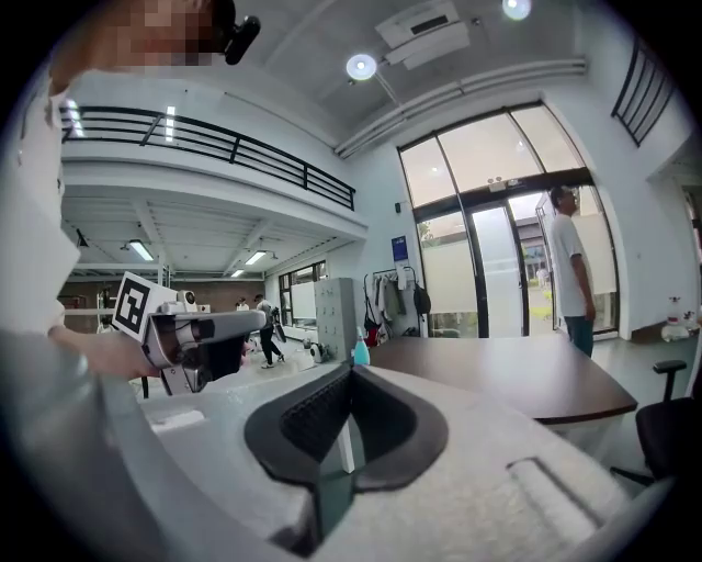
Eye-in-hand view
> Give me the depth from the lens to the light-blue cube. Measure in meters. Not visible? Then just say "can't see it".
can't see it
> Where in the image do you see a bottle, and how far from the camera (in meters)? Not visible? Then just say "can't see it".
(360, 351), 0.83 m
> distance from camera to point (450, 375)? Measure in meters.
Looks like 0.57 m.
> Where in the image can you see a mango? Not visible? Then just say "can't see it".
can't see it
